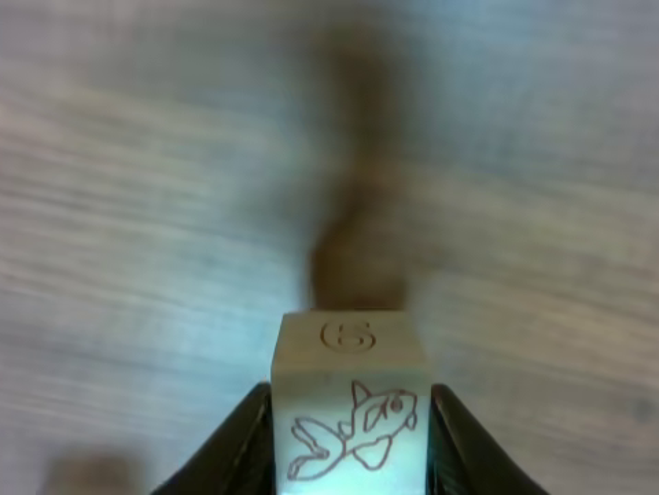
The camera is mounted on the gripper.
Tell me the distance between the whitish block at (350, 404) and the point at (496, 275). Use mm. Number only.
57
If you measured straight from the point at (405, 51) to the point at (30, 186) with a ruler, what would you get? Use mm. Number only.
98
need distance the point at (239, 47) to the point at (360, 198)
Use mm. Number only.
44
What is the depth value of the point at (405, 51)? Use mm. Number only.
98
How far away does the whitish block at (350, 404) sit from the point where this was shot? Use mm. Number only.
82
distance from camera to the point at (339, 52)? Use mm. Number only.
99
